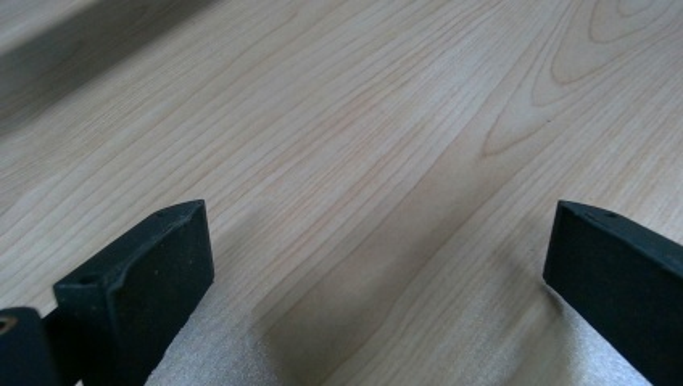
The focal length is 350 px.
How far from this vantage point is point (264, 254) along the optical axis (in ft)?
0.399

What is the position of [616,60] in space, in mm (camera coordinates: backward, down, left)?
(-147, -57, -117)

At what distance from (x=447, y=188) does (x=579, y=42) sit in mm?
100

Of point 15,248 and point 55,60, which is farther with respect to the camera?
point 55,60

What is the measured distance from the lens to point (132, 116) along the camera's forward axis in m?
0.167

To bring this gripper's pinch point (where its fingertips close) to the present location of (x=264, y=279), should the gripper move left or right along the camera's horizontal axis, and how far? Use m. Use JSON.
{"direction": "left", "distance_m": 0.035}

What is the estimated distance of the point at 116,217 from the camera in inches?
5.43

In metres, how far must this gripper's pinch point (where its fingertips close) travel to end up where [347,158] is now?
0.034

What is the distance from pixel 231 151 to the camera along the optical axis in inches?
5.83

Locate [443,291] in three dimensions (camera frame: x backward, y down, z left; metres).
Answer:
(-0.108, 0.030, -0.031)

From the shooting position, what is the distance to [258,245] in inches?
4.88

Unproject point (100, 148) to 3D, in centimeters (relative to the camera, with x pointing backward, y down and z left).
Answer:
(-15.9, -2.1, 11.0)

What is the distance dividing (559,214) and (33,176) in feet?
0.669

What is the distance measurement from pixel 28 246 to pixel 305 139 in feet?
0.382

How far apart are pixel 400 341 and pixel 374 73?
0.380 feet

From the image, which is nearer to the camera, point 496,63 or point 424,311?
point 424,311

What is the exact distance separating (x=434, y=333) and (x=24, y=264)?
151mm

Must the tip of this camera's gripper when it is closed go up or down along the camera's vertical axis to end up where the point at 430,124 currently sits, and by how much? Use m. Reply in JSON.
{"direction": "up", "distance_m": 0.036}

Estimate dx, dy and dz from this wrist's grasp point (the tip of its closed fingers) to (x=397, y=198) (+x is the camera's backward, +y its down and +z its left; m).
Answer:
(-0.013, -0.006, -0.010)

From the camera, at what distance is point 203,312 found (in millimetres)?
114

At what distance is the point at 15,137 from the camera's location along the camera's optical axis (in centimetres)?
17.0

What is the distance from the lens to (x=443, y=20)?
176mm

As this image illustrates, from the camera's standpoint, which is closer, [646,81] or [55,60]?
[646,81]

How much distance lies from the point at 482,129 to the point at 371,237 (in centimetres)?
6.3

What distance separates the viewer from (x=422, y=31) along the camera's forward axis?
0.173 m
